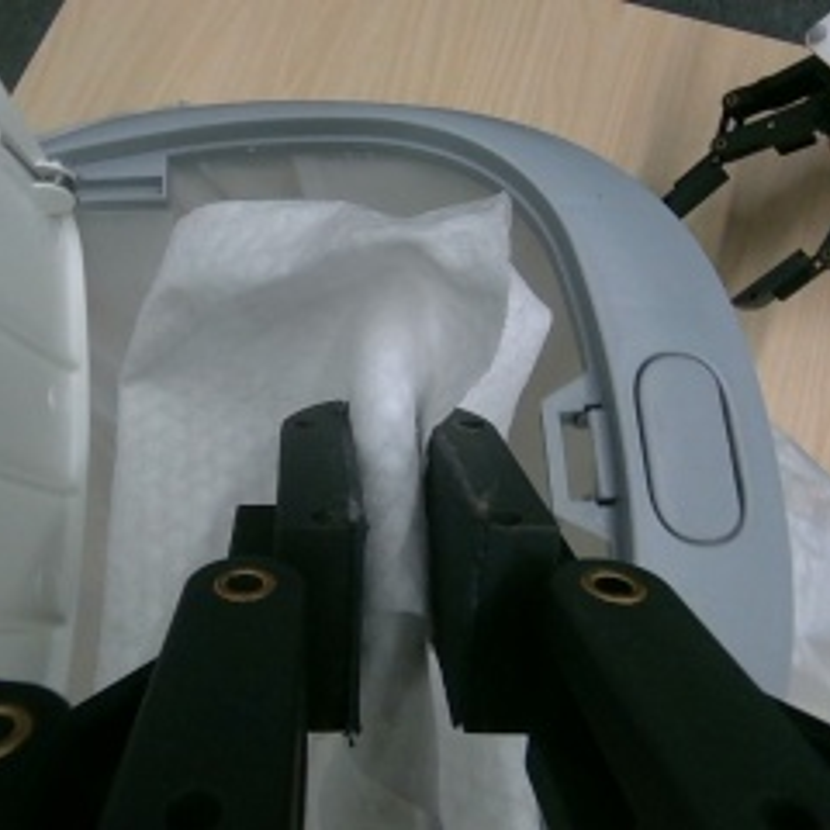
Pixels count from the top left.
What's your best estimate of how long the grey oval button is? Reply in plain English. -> Taking its longest dimension, the grey oval button measures about 4.0 cm.
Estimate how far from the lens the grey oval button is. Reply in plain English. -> The grey oval button has a depth from the camera of 16.4 cm.
